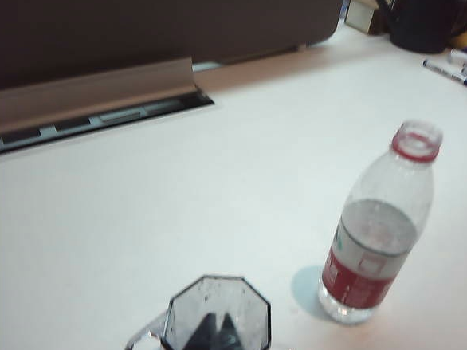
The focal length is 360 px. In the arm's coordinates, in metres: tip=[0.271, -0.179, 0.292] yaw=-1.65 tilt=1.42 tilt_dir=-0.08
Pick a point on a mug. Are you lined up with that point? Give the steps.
Mug: pixel (190, 309)
Spot straight below the gripper: below the image
Gap right in the image ≈ -0.038 m
Gap up in the image ≈ 0.119 m
Image right, in the arm's axes = (cos(yaw), sin(yaw)) = (cos(-1.65), sin(-1.65)) = (-0.079, -0.997)
Image up, in the arm's axes = (-sin(yaw), cos(yaw)) = (0.997, -0.079)
Move = gap right * image right + gap up * image up = -0.038 * (-0.079, -0.997) + 0.119 * (0.997, -0.079) = (0.122, 0.028) m
Goal = tip + move = (0.271, -0.179) + (0.122, 0.028) = (0.393, -0.151) m
Length of the move = sqrt(0.122^2 + 0.028^2) = 0.125 m
Lined up (within 0.02 m)? 0.125 >= 0.02, so no
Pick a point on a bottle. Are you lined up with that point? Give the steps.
Bottle: pixel (374, 246)
Spot straight below the gripper: below the image
Gap right in the image ≈ 0.110 m
Gap up in the image ≈ 0.152 m
Image right, in the arm's axes = (cos(yaw), sin(yaw)) = (cos(-1.65), sin(-1.65)) = (-0.079, -0.997)
Image up, in the arm's axes = (-sin(yaw), cos(yaw)) = (0.997, -0.079)
Move = gap right * image right + gap up * image up = 0.110 * (-0.079, -0.997) + 0.152 * (0.997, -0.079) = (0.143, -0.122) m
Goal = tip + move = (0.271, -0.179) + (0.143, -0.122) = (0.414, -0.301) m
Length of the move = sqrt(0.143^2 + (-0.122)^2) = 0.188 m
Lined up (within 0.02 m)? 0.188 >= 0.02, so no
